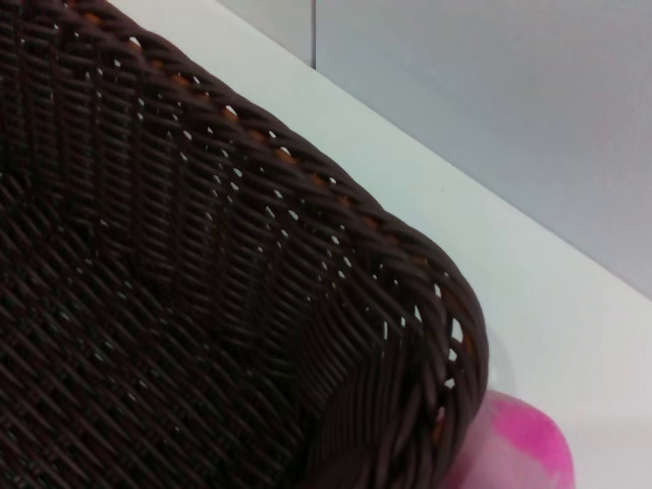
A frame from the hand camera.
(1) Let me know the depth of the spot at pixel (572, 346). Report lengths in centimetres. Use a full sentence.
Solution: The z-distance from the camera to the spot at pixel (572, 346) is 25.9 centimetres.
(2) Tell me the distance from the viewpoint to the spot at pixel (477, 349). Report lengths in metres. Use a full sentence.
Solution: From the viewpoint of this photo, the spot at pixel (477, 349) is 0.151 metres away.
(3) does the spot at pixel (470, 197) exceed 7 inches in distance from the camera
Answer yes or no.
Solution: Yes
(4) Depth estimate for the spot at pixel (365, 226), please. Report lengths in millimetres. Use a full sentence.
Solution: From the lens, the spot at pixel (365, 226) is about 173 millimetres away.
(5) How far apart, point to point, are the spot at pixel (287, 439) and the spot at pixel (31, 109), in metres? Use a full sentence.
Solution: As the crow flies, the spot at pixel (287, 439) to the spot at pixel (31, 109) is 0.161 metres.
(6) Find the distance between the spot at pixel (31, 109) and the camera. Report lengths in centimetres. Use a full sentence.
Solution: The camera sees the spot at pixel (31, 109) at a depth of 24.4 centimetres.
